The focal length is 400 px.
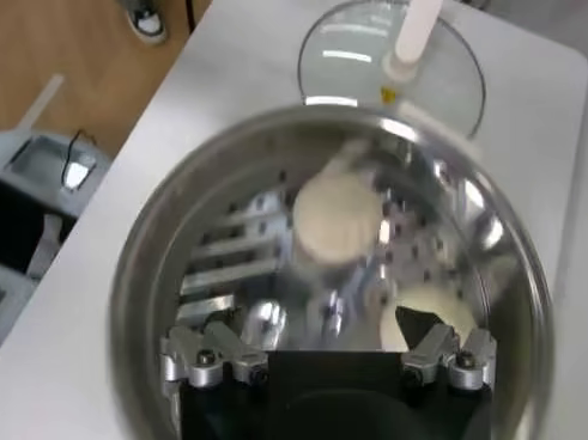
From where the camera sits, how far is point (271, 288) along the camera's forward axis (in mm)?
325

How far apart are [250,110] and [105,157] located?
68.6cm

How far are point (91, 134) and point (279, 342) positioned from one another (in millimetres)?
1243

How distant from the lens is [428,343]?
16.8cm

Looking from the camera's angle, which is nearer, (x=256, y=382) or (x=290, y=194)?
(x=256, y=382)

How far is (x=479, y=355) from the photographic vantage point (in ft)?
0.500

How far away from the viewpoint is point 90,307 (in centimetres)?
45.0

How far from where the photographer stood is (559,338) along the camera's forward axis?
483 mm

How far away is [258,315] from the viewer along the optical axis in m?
0.319

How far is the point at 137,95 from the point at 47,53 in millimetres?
347

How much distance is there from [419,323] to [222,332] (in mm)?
98

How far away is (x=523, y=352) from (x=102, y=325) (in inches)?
16.30

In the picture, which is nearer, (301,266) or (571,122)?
(301,266)

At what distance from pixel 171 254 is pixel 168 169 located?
0.728ft

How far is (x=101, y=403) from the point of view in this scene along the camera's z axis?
421mm

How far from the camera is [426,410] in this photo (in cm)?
13.4

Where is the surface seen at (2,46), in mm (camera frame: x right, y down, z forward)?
(-992, -593, 1375)

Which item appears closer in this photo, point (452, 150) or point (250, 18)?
point (452, 150)

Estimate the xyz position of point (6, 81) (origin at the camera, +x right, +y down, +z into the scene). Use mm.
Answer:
(-954, -459, 1336)

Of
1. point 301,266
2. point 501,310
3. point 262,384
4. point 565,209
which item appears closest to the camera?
point 262,384

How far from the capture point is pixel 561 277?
1.691 feet

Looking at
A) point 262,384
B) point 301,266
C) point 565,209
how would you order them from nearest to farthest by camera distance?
1. point 262,384
2. point 301,266
3. point 565,209

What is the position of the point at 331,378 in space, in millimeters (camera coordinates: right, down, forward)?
(14, 60, 150)
